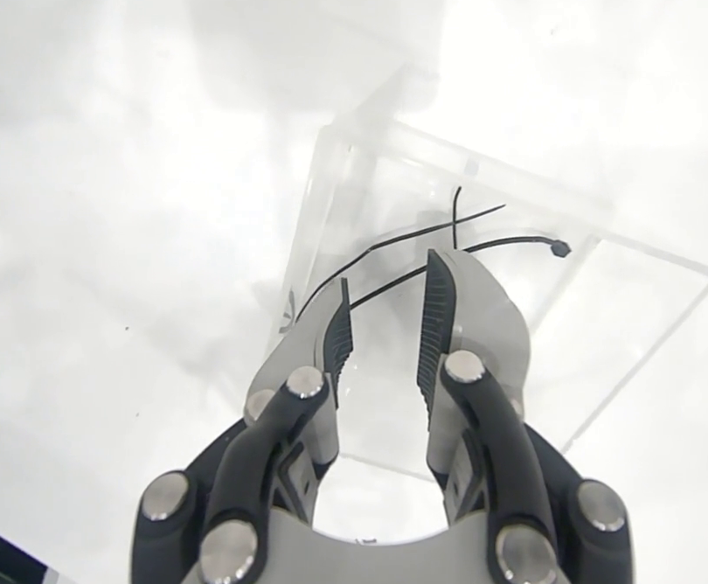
viewer distance to the point at x=680, y=39: 4 inches
farther from viewpoint the point at x=355, y=438 vs the point at x=583, y=111: the point at x=355, y=438
measured distance the point at x=257, y=179 to the point at x=680, y=39: 5 inches
